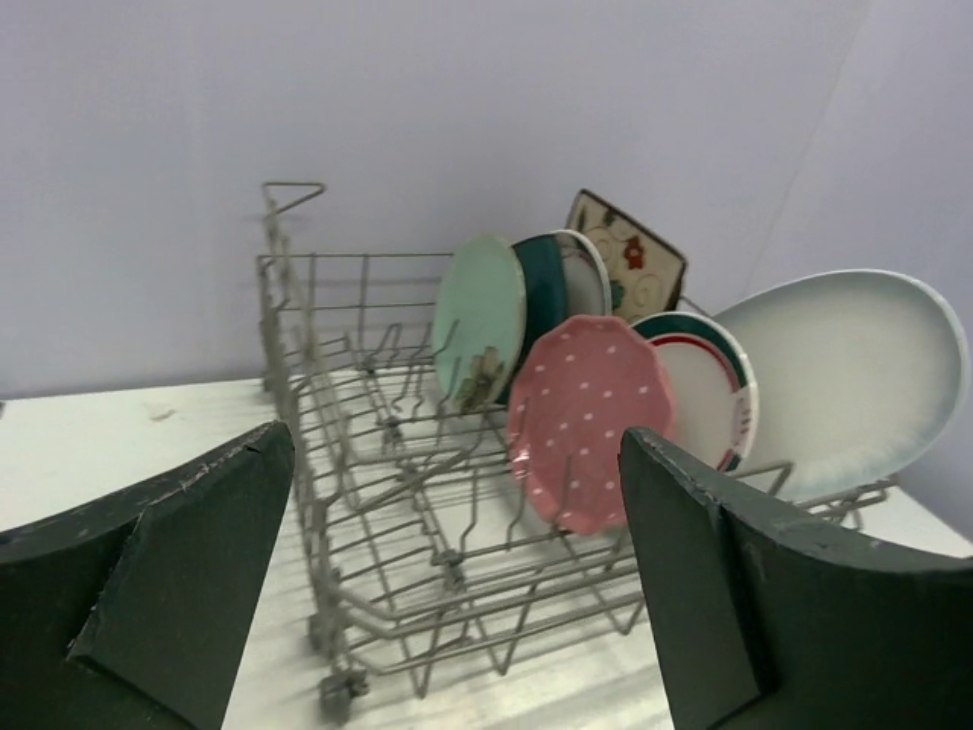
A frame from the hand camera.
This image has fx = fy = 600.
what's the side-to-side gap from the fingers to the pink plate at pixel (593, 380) right by 4.3 in
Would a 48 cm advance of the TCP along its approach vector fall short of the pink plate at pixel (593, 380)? no
